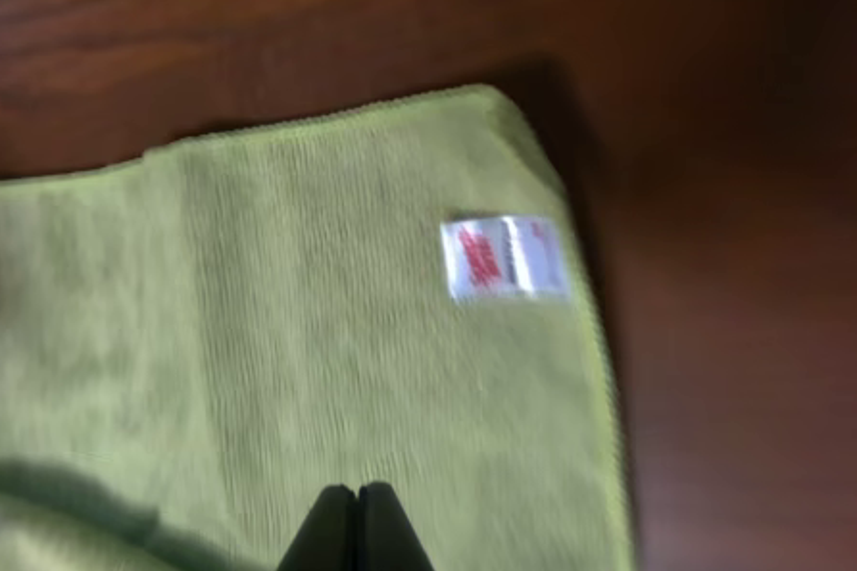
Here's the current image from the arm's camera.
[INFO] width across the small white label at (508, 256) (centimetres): 2.3
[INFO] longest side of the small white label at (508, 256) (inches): 1.3
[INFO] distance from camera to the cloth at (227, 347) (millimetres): 221
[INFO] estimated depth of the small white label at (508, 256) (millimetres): 180
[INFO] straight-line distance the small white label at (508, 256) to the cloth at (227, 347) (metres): 0.102
